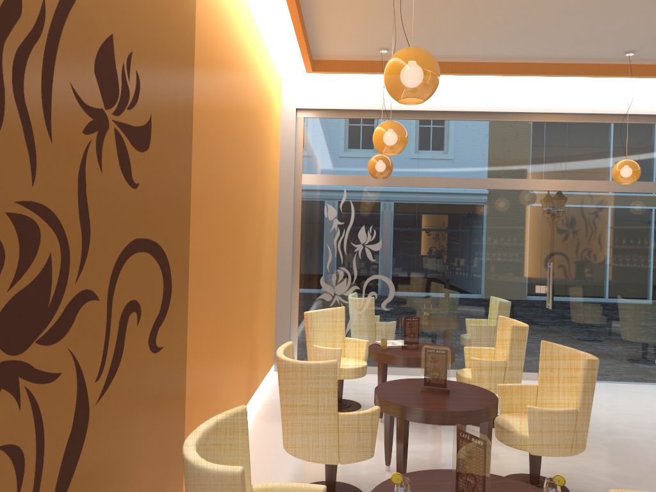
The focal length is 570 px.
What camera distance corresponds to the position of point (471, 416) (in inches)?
145

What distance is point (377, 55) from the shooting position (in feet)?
22.4

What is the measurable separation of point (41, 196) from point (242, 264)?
11.1 ft

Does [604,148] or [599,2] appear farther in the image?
[604,148]

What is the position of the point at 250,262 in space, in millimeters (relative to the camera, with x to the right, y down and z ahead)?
(-766, 168, 5637)

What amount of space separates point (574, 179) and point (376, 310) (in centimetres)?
312

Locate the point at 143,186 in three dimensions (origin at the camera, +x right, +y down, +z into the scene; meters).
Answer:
(-0.89, -0.29, 2.73)

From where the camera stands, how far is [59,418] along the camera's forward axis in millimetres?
1999

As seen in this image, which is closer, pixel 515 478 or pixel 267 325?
pixel 515 478

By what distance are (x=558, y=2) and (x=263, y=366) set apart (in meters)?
4.87

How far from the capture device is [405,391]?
4.09m

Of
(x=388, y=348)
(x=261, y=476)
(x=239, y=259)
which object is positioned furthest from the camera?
(x=388, y=348)

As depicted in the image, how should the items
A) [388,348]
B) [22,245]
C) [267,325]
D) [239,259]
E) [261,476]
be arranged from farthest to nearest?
[267,325]
[388,348]
[239,259]
[261,476]
[22,245]

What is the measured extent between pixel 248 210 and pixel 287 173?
217cm

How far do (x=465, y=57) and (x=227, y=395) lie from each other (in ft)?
15.7

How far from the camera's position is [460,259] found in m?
7.51

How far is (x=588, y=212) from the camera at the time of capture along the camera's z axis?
7.43 meters

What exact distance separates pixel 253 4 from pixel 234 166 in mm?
1589

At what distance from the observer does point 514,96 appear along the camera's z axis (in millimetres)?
7380

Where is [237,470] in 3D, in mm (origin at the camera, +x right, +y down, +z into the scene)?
(-283, 706, 1786)

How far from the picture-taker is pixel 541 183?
24.4 ft

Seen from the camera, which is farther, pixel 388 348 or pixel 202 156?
pixel 388 348

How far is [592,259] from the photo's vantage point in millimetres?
7433
